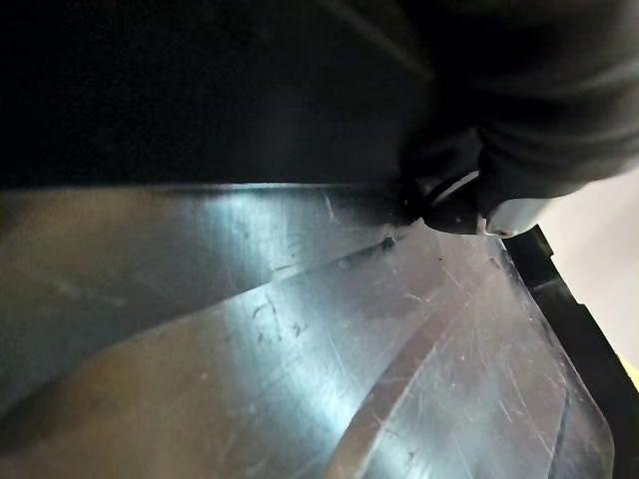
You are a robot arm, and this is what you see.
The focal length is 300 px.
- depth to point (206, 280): 6.1 cm
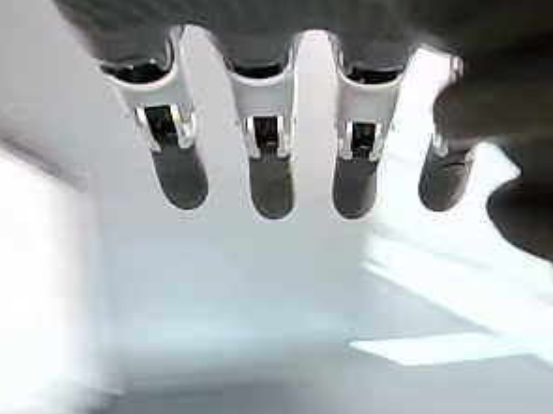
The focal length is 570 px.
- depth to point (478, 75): 6.8 cm
